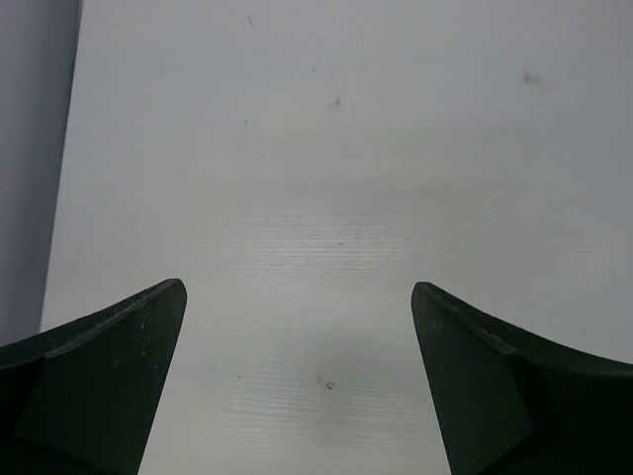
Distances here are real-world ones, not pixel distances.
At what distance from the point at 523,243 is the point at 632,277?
100 millimetres

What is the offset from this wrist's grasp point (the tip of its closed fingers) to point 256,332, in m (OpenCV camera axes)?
(-0.047, 0.066, 0.213)

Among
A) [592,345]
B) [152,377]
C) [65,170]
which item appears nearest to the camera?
[152,377]

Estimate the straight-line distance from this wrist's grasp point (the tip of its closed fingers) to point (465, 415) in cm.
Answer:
7.3

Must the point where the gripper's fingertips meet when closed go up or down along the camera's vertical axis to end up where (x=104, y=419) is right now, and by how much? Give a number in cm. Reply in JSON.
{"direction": "down", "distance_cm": 2.6}

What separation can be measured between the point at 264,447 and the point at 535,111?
1.352ft

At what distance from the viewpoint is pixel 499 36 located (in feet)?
1.288

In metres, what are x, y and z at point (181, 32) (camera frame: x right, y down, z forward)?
(-0.143, -0.231, 0.417)

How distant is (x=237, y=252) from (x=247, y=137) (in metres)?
0.119

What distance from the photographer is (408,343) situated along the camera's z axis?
13.85 inches

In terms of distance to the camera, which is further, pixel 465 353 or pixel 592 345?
pixel 592 345

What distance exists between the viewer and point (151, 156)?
0.397 meters

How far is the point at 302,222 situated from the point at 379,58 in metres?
0.189

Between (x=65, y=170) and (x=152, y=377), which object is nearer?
(x=152, y=377)

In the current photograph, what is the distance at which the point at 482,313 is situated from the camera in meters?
0.107

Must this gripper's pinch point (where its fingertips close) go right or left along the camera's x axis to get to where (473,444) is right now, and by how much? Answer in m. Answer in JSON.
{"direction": "right", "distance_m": 0.045}

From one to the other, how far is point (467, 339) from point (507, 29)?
0.417 metres

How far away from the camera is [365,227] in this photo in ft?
1.217

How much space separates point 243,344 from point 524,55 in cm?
40.0

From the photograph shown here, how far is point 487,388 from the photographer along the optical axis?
87mm

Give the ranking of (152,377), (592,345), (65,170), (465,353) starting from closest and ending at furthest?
(465,353), (152,377), (592,345), (65,170)

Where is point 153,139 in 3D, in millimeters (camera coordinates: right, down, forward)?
(-165, -109, 400)

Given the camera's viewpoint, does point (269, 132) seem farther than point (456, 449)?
Yes

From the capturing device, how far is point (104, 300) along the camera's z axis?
0.377m

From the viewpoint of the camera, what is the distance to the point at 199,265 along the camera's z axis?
376mm

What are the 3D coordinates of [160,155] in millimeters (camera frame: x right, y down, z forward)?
(-157, -91, 396)

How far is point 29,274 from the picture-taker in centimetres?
40.2
